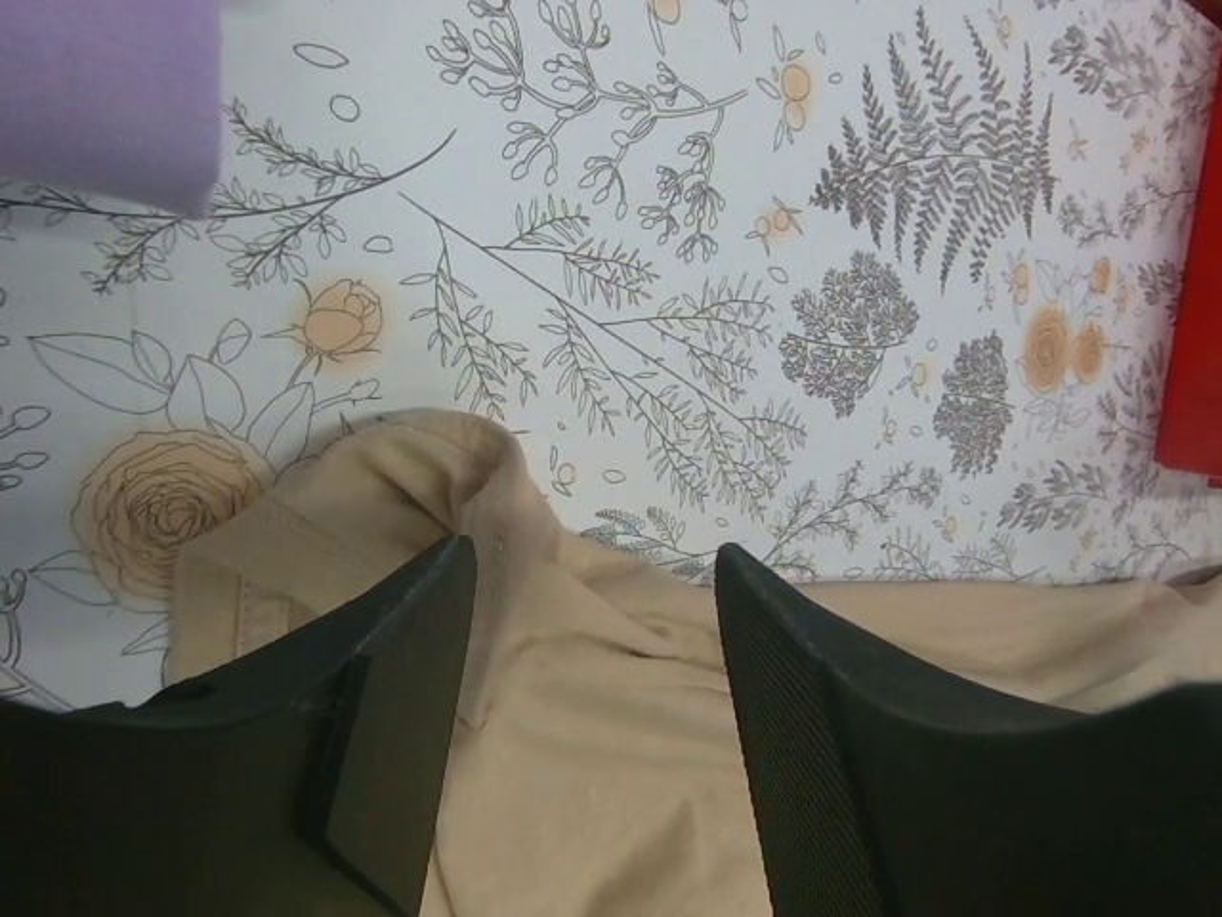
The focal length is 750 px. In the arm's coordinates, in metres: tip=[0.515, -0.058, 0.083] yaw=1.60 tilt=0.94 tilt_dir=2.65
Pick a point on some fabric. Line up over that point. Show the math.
Fabric: at (107, 85)
Where the gripper would land: (494, 523)
Gap right in the image ≈ -0.078 m
Gap up in the image ≈ 0.070 m
Image right, in the arm's axes = (cos(yaw), sin(yaw)) = (cos(1.60), sin(1.60)) = (-0.029, 1.000)
Image up, in the arm's axes = (-sin(yaw), cos(yaw)) = (-1.000, -0.029)
Move = gap right × image right + gap up × image up = -0.078 × (-0.029, 1.000) + 0.070 × (-1.000, -0.029) = (-0.068, -0.080) m
Goal = tip + move = (0.515, -0.058) + (-0.068, -0.080) = (0.447, -0.138) m
Length of the move = √((-0.068)² + (-0.080)²) = 0.105 m
Already lined up (within 0.02 m)? 0.105 ≥ 0.02, so no
